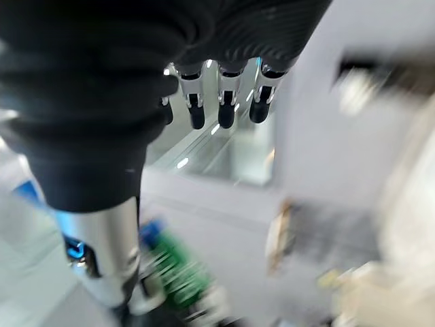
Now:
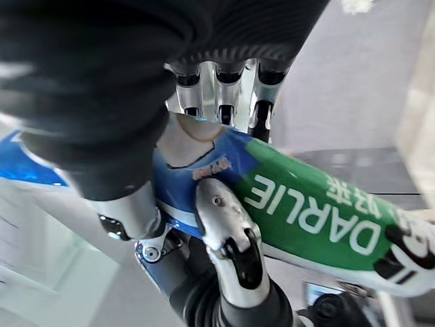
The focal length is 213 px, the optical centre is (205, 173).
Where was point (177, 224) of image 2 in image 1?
moved
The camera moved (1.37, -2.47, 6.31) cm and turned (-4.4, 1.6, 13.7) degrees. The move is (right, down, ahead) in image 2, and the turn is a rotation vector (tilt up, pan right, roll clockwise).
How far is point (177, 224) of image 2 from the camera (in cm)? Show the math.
Same point in image 1: it moved, so can't triangulate
Depth by eye ≈ 11.1 cm
